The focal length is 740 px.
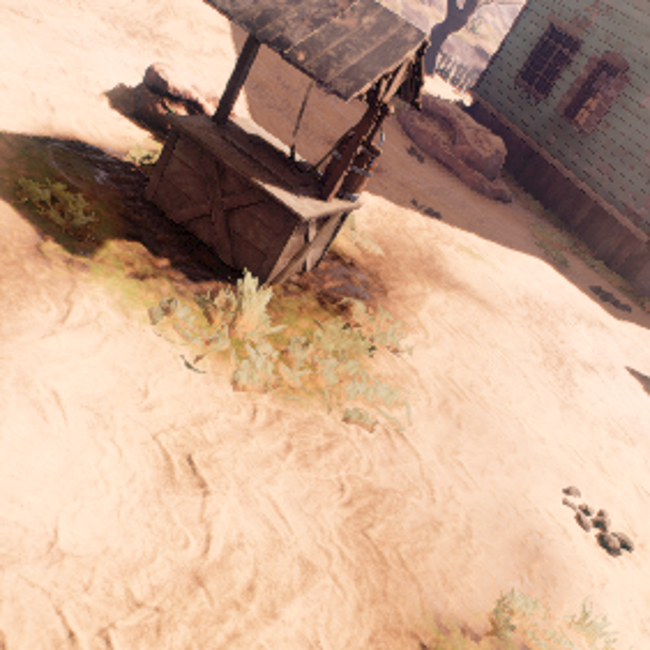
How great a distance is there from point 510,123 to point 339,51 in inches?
602

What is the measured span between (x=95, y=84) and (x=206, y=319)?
457cm

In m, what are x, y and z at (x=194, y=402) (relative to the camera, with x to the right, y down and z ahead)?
(-0.86, 0.53, 4.80)

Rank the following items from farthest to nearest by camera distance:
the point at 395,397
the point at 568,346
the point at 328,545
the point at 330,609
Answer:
the point at 568,346, the point at 395,397, the point at 328,545, the point at 330,609

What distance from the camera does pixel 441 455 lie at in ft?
18.8

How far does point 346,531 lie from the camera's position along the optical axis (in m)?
4.37

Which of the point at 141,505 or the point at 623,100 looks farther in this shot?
the point at 623,100

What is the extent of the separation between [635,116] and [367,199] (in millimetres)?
9032

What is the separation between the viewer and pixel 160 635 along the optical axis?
10.3 ft

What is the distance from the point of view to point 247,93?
39.6 ft

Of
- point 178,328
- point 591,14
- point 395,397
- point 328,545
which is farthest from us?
point 591,14

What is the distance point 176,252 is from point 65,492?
323cm

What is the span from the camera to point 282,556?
395 centimetres

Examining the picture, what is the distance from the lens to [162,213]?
23.1 feet

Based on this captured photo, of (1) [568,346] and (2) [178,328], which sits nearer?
(2) [178,328]

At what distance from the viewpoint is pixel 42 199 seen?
5890 millimetres

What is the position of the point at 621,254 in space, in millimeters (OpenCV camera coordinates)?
(6467, -1394, 16726)

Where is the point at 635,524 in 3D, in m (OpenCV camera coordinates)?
(2.78, 1.82, 6.47)

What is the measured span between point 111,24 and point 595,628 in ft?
34.6

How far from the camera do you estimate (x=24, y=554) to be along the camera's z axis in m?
3.20

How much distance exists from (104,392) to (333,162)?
3.66m

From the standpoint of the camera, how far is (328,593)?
3.86 meters

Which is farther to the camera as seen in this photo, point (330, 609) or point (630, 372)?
point (630, 372)
